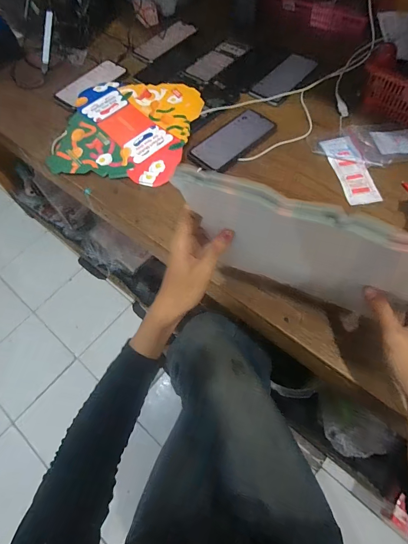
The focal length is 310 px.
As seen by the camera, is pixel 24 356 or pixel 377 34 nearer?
pixel 377 34

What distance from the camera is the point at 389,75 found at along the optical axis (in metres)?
0.546

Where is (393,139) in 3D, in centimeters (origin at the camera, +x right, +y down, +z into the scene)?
(34.6, -24.1, 57.1)

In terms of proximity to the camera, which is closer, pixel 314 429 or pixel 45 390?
pixel 314 429

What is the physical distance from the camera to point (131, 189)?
1.883ft

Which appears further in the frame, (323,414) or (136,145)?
(323,414)

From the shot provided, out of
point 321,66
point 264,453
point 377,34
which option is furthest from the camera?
point 321,66

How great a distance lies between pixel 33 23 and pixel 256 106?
0.620 metres

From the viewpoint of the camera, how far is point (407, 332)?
309mm

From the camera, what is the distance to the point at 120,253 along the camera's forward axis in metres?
1.201

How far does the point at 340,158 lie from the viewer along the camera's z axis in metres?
0.563

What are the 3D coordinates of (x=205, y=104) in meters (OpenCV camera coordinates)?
(0.002, -0.344, 0.642)

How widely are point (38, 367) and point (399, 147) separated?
1336mm

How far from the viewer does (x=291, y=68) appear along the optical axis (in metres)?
0.669

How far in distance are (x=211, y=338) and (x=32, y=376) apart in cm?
101.1

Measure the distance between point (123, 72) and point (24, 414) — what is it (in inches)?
45.84

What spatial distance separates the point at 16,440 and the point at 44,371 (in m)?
0.242

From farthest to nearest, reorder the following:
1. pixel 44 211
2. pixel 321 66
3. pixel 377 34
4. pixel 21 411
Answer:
pixel 44 211 > pixel 21 411 > pixel 321 66 > pixel 377 34

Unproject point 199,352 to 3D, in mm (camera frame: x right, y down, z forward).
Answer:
(-7, 133, 514)

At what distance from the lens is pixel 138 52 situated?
74.5 cm

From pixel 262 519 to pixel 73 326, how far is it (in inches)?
42.58

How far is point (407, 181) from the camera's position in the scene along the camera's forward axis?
53.8 centimetres

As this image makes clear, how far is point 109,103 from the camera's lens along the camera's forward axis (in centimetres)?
66.3
